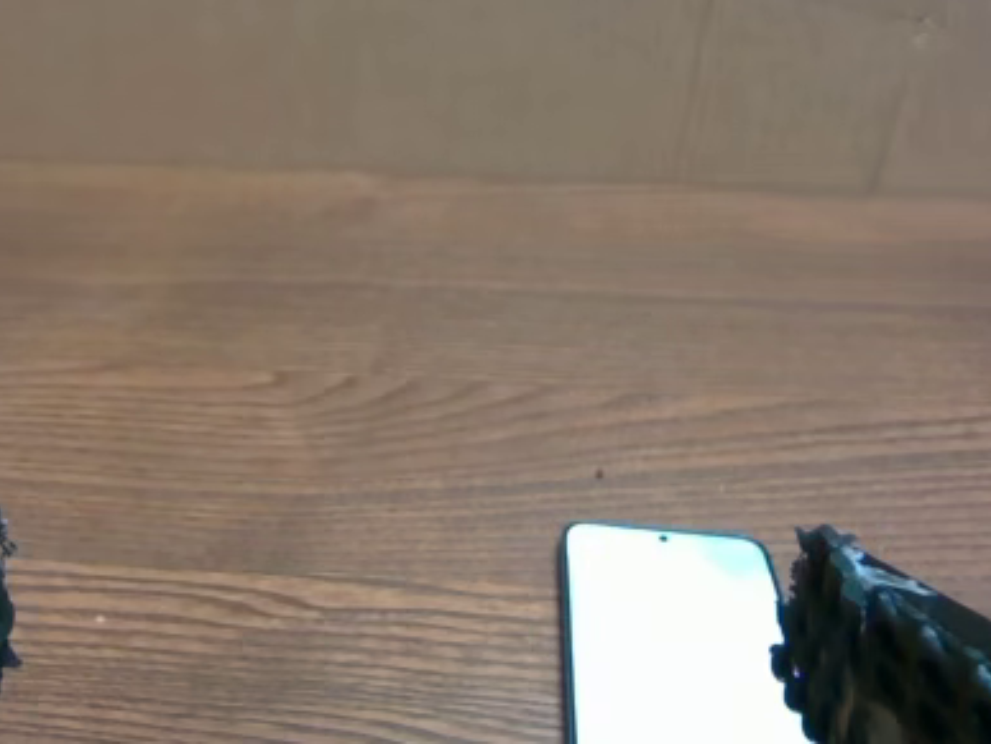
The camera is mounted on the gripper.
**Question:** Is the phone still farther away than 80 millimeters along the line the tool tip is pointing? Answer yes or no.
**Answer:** yes

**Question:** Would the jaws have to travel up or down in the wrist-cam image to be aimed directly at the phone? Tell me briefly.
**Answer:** In the picture, down.

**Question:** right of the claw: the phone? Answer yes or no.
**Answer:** yes

